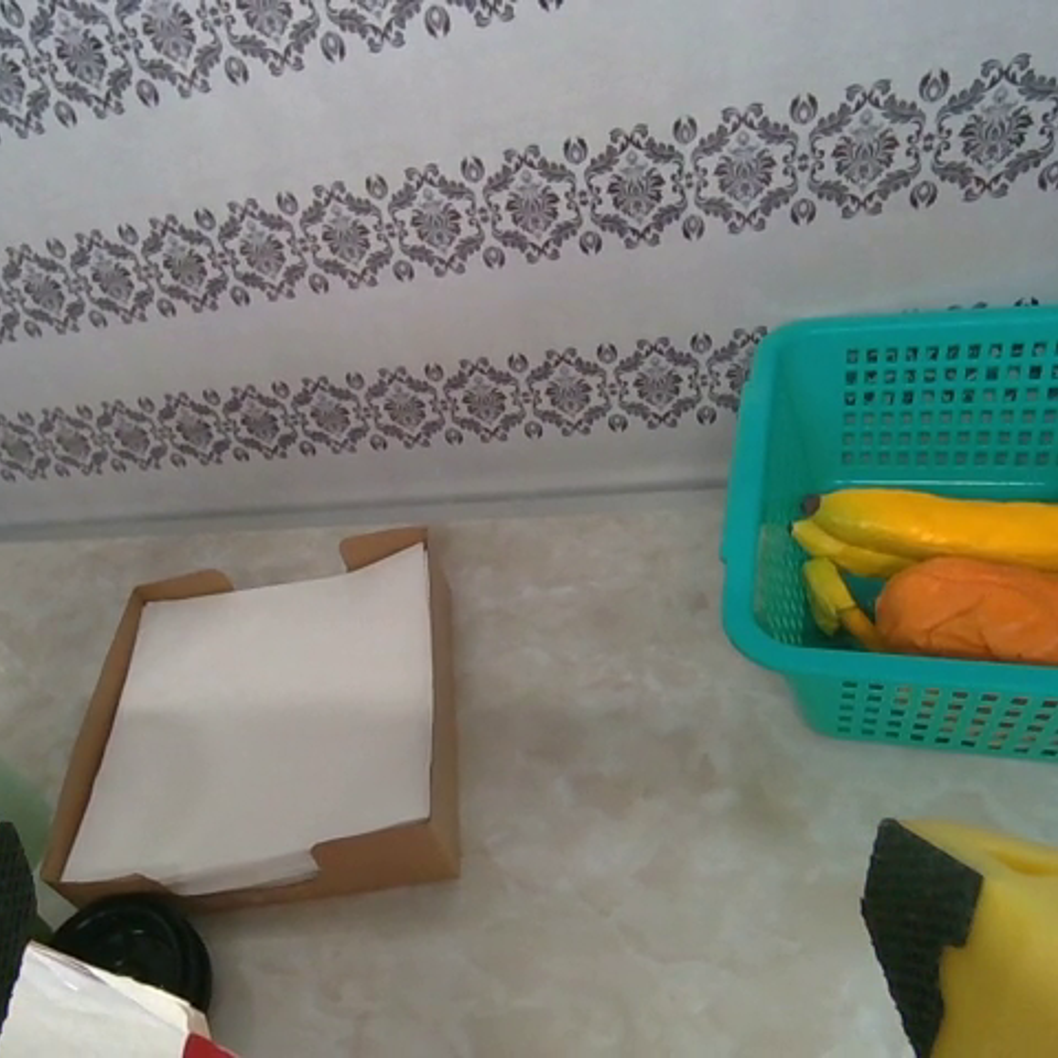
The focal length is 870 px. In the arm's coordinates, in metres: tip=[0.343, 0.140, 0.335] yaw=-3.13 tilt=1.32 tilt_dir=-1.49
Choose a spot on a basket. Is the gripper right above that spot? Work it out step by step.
Basket: pixel (942, 717)
Spot straight below the gripper: below the image
Gap right in the image: about 0.154 m
Gap up in the image: about 0.189 m
Image right, in the arm's axes = (cos(yaw), sin(yaw)) = (cos(-3.13), sin(-3.13)) = (-1.000, -0.012)
Image up, in the arm's axes = (-sin(yaw), cos(yaw)) = (0.012, -1.000)
Move = gap right * image right + gap up * image up = 0.154 * (-1.000, -0.012) + 0.189 * (0.012, -1.000) = (-0.152, -0.191) m
Target = tip + move = (0.343, 0.140) + (-0.152, -0.191) = (0.191, -0.051) m
Distance to move = sqrt((-0.152)^2 + (-0.191)^2) = 0.244 m
Lined up (within 0.02 m)? 0.244 >= 0.02, so no
